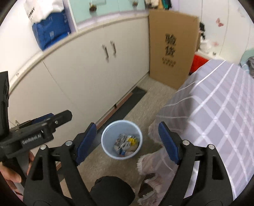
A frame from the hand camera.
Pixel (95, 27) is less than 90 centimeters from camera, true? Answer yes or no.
Yes.

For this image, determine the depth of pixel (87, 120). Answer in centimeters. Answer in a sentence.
Seen from the camera, pixel (87, 120) lies at a depth of 72.2 centimeters.

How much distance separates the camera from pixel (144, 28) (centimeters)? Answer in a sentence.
Pixel (144, 28) has a depth from the camera of 71.9 centimeters.

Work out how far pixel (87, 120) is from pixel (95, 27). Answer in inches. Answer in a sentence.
The 3D distance between pixel (87, 120) and pixel (95, 27) comes to 26.1 inches.

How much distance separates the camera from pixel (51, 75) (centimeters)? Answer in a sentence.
Pixel (51, 75) has a depth from the camera of 36.1 centimeters.

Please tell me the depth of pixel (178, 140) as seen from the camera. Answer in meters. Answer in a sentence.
The z-distance from the camera to pixel (178, 140) is 0.074 meters.

